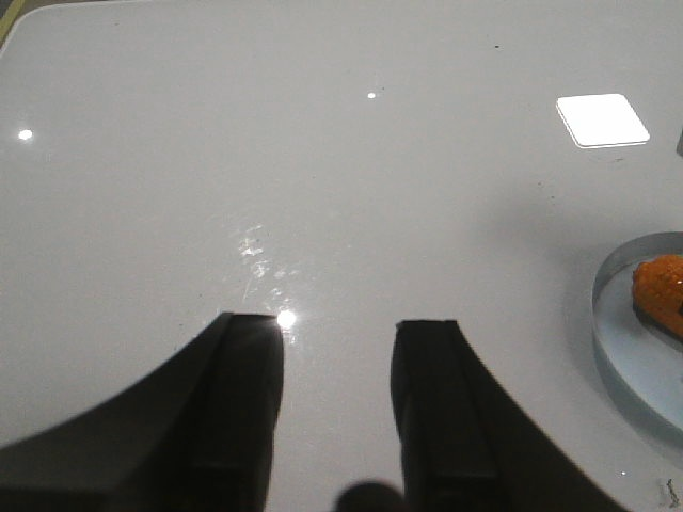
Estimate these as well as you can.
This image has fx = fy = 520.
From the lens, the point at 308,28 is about 69.8 centimeters away.
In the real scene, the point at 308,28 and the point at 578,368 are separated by 52.9 centimeters, point to point.
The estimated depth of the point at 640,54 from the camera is 64.3 centimeters.
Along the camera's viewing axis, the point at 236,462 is 7.6 centimeters out.
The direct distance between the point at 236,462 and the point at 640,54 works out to 72.6 centimeters.
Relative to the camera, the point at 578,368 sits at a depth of 39.2 centimeters.
